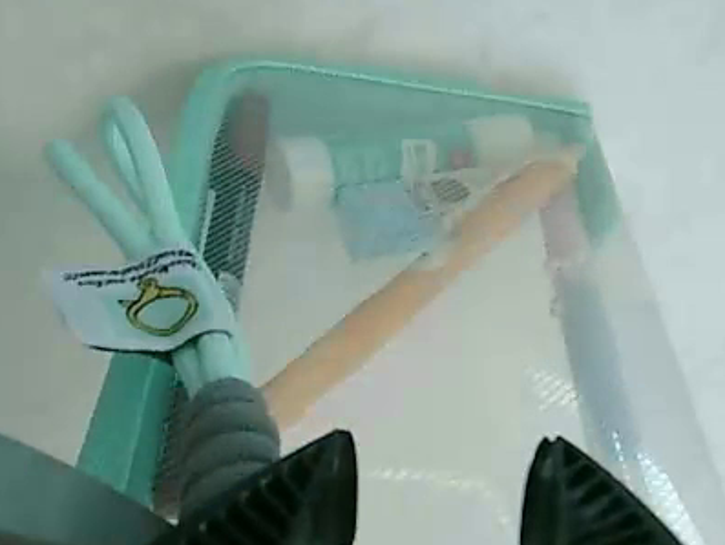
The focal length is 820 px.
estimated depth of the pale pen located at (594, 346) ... 28 centimeters
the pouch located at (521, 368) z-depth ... 29 centimeters
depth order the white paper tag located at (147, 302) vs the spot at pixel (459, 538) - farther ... The spot at pixel (459, 538)
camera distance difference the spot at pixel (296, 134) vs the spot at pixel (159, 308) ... 11 centimeters
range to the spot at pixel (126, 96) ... 26 centimeters
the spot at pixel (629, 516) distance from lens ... 10 centimeters
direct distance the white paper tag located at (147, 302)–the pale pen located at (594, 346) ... 18 centimeters
